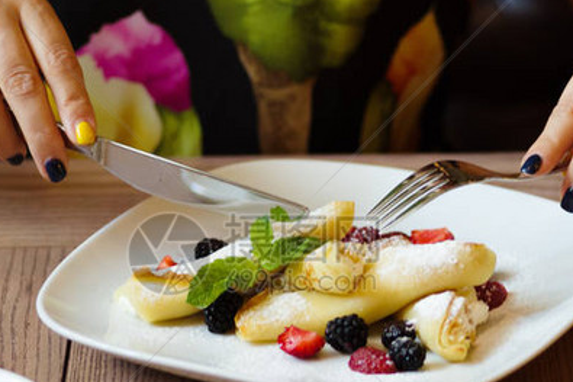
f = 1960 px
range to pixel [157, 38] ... 1313 mm
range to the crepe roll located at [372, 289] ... 969 mm
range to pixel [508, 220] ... 1069 mm
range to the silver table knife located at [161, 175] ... 1060 mm
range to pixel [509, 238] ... 1055 mm
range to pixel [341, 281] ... 965 mm
